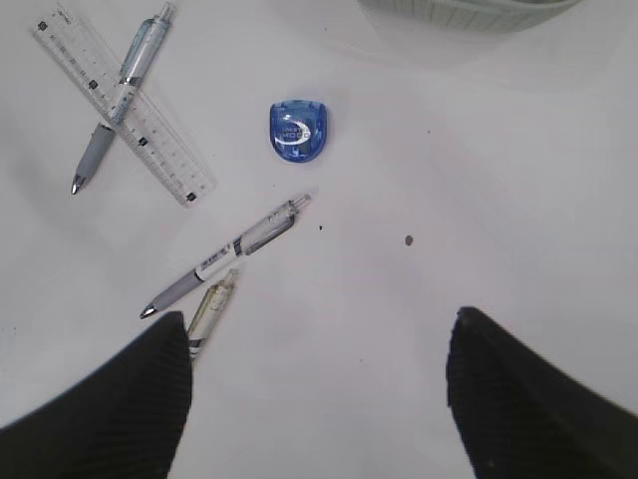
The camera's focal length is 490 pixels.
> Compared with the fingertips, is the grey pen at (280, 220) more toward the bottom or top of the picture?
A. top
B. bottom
A
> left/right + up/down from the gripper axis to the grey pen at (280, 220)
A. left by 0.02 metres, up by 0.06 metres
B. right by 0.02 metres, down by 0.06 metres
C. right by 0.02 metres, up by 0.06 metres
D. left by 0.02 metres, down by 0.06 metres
D
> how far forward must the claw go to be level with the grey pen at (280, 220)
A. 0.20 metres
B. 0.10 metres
A
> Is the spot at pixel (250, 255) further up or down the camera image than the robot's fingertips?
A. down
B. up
B
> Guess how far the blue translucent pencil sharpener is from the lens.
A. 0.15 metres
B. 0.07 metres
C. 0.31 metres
C
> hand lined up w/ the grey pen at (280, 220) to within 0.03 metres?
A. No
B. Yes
A
